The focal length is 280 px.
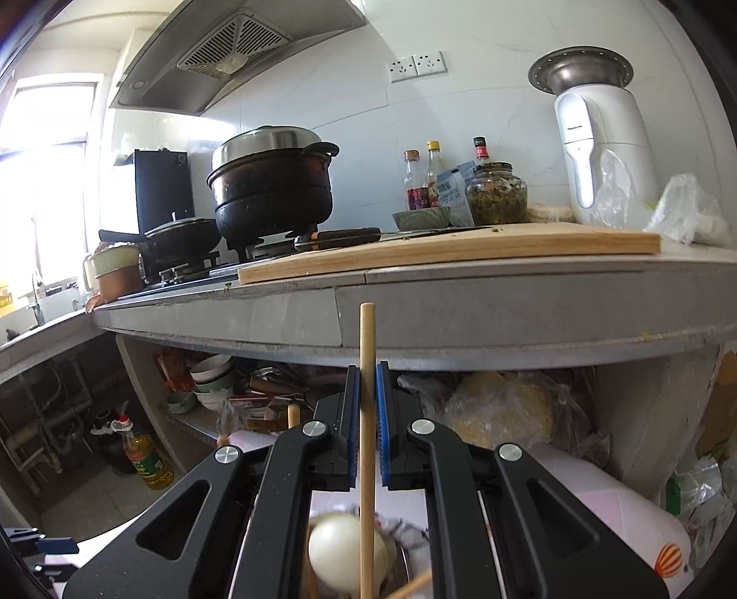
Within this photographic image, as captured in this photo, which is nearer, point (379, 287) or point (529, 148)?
point (379, 287)

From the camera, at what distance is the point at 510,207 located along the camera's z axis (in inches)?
17.91

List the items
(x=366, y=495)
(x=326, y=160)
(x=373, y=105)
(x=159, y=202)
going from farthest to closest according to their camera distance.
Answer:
(x=159, y=202), (x=373, y=105), (x=326, y=160), (x=366, y=495)

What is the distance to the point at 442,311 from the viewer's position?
21.7 centimetres

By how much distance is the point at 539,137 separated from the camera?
0.548 meters

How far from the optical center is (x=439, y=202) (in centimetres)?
60.5

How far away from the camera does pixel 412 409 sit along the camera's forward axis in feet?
0.305

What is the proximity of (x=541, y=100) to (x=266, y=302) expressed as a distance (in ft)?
2.725

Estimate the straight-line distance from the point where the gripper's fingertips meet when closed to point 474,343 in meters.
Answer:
0.120

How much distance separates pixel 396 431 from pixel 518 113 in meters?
0.827

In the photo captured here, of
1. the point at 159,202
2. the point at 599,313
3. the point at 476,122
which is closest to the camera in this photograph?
the point at 599,313

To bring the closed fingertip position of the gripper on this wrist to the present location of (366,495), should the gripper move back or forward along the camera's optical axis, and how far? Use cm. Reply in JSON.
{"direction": "back", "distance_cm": 2.0}

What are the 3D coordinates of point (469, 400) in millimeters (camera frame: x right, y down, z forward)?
(168, 154, 417)

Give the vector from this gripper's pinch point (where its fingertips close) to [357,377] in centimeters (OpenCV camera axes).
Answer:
(-0.4, -0.7, -1.7)

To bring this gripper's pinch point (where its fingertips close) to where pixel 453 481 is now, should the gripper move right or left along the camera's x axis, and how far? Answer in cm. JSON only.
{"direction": "right", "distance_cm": 2.0}

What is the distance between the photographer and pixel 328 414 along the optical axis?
8.9cm

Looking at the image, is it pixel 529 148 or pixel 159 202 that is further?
pixel 159 202

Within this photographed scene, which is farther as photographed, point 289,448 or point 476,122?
point 476,122

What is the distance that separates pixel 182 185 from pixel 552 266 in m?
1.390

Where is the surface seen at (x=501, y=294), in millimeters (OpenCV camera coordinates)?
(102, -8, 196)

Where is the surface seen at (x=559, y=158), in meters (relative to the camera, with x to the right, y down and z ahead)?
(0.514, -0.385, 0.543)

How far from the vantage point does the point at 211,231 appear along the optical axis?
74.9 centimetres

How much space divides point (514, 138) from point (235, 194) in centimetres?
69.0

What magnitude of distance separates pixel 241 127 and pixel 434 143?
0.785 meters

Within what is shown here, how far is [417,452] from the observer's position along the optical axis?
0.241ft

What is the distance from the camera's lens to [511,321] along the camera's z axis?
0.647 ft

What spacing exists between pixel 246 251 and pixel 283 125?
1.939 feet
